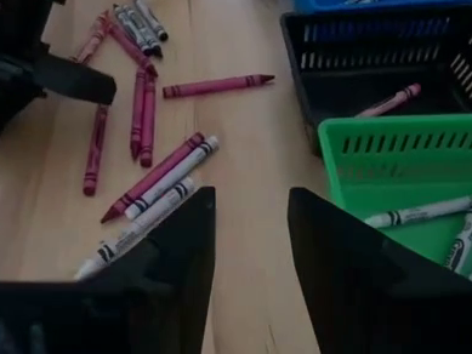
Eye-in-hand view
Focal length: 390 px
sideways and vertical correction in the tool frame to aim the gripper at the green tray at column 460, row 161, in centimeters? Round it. Right 14 centimeters, down 4 centimeters
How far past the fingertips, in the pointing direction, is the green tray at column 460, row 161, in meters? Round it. 0.13 meters
